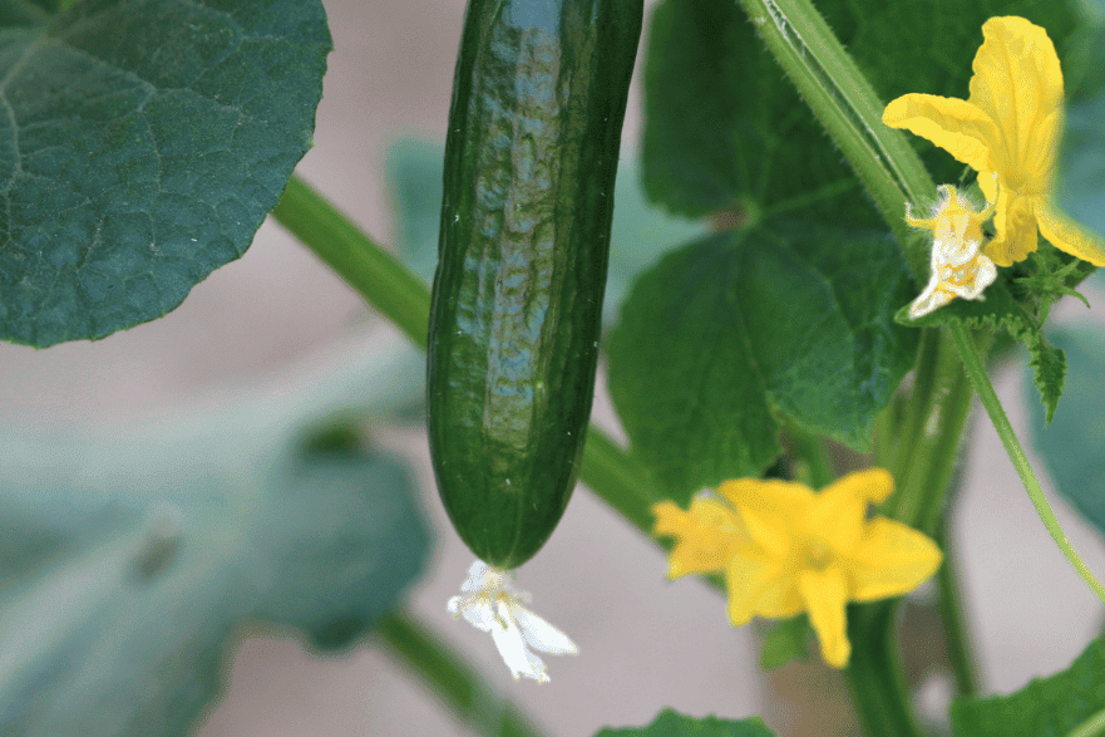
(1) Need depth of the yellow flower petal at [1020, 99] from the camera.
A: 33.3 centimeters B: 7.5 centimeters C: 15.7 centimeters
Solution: A
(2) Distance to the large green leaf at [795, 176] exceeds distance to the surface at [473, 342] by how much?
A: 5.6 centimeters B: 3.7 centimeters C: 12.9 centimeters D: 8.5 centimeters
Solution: D
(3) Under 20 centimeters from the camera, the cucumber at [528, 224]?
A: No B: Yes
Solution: A
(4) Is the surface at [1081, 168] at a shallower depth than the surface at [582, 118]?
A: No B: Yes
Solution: B
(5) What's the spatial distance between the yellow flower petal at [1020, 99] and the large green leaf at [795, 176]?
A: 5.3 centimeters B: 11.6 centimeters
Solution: B
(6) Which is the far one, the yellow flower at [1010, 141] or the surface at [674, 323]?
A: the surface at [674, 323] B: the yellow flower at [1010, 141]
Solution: A
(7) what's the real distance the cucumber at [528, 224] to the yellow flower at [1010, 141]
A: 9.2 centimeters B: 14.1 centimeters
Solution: A
